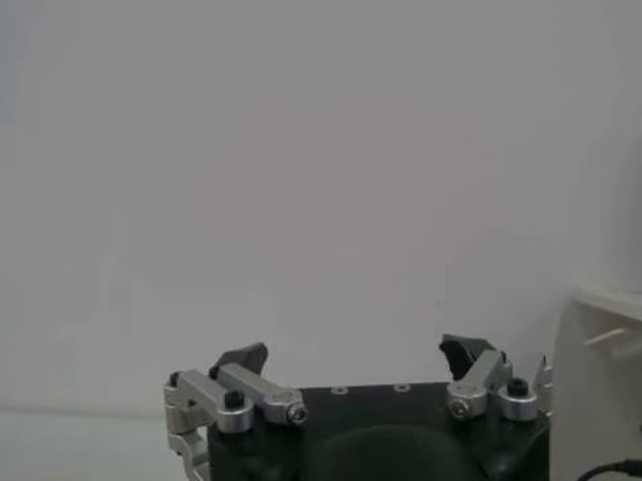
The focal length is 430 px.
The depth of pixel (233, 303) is 23 in.
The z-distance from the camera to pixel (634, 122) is 23 in.
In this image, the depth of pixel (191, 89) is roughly 23 in.
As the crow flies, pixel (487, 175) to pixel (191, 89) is 16 in.
